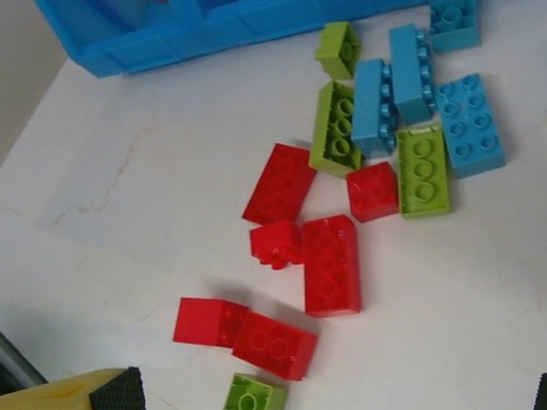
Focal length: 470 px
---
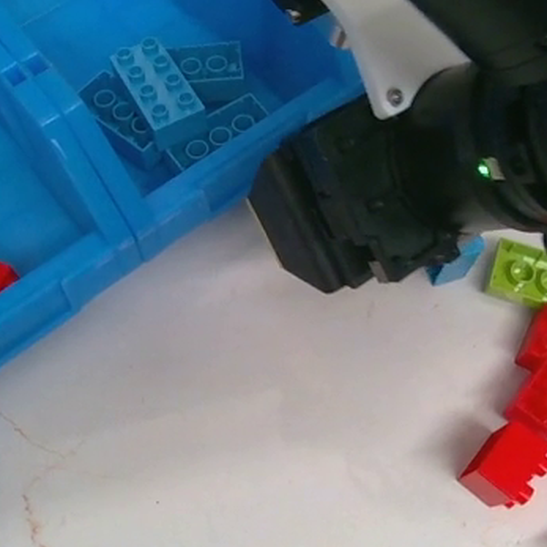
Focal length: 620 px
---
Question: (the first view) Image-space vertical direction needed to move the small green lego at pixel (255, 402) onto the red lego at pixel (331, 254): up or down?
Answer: Up

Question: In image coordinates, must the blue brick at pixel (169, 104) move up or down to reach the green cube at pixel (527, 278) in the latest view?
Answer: Down

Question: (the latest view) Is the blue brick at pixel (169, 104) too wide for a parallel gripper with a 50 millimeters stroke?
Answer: No

